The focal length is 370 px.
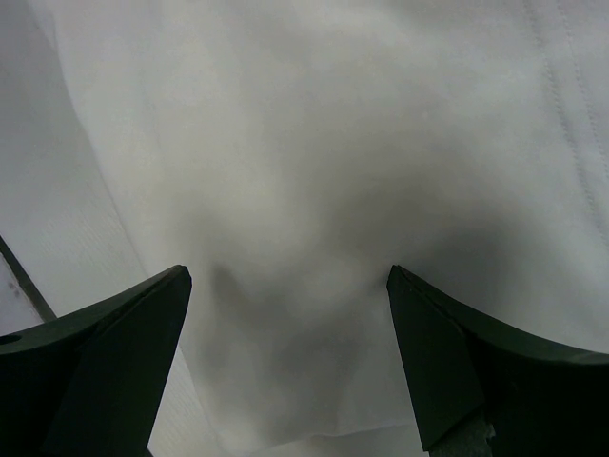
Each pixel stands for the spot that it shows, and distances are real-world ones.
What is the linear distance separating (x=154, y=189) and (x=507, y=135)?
157mm

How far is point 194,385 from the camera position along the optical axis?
0.667 feet

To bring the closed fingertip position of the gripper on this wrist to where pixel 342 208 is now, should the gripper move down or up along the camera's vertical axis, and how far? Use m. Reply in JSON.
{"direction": "up", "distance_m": 0.027}

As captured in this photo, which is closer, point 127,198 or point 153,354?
point 153,354

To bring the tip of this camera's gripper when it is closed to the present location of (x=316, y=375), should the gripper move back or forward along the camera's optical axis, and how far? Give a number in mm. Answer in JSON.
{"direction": "forward", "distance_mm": 23}

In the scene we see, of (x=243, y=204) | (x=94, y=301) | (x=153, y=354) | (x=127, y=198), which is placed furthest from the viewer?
(x=94, y=301)

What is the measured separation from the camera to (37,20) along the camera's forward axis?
19.7 cm

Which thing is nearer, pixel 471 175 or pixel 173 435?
pixel 471 175

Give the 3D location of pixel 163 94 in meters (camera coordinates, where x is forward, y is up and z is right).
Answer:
(0.173, 0.065, -0.066)

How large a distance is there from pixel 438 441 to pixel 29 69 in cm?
26.4

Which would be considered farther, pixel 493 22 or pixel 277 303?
pixel 277 303

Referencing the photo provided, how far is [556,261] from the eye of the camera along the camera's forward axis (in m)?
0.126

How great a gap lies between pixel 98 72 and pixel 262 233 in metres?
0.119

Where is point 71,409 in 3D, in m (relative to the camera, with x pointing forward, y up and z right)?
(0.075, -0.036, -0.047)

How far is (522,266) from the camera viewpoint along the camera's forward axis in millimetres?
130

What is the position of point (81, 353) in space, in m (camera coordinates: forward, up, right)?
(0.078, -0.025, -0.047)

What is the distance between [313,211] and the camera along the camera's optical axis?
0.156 m

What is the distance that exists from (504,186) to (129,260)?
0.608ft

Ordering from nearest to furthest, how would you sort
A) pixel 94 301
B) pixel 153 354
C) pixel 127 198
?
pixel 153 354 → pixel 127 198 → pixel 94 301

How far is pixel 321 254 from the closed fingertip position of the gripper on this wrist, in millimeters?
17

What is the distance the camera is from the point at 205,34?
160 millimetres

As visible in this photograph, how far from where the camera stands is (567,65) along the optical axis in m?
0.115

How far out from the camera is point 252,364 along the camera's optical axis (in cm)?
18.5

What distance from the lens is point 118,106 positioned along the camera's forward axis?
0.185 metres

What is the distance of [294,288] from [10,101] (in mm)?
204

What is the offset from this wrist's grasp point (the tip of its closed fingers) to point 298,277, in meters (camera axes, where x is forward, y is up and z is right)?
(0.015, -0.002, 0.003)

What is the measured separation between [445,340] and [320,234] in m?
0.075
